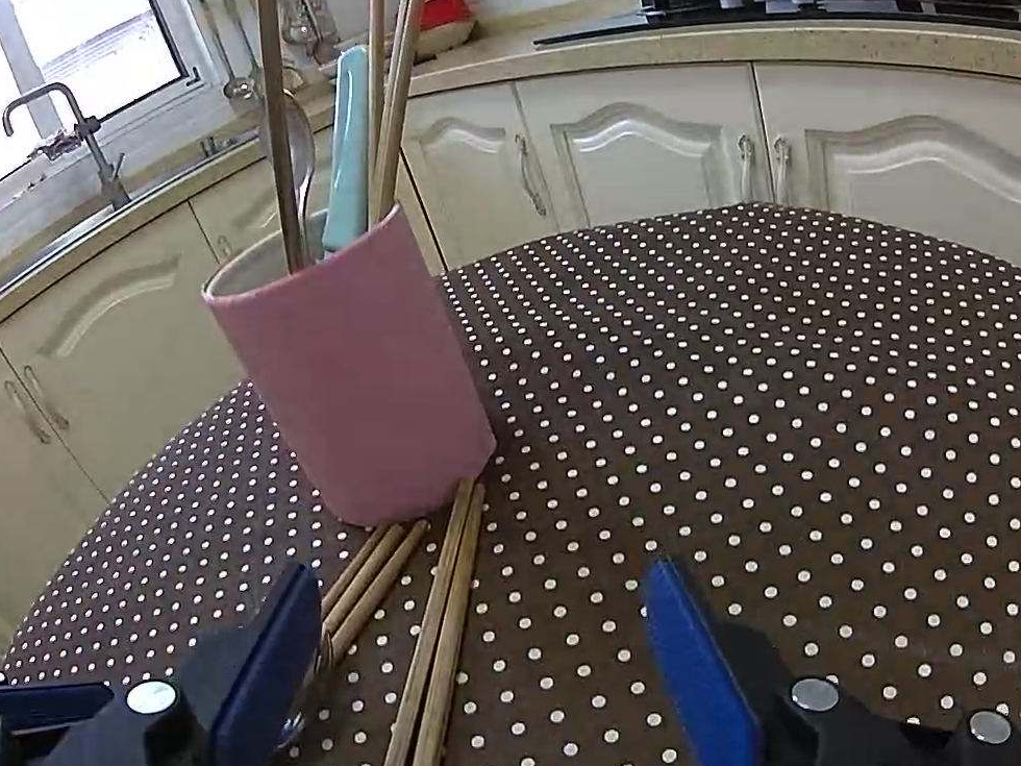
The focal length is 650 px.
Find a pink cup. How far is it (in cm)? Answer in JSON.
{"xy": [350, 348], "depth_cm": 20.3}
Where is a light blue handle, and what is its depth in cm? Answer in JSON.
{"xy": [350, 161], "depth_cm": 20.5}
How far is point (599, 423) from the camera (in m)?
0.25
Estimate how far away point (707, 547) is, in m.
0.18
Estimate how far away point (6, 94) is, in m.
1.08
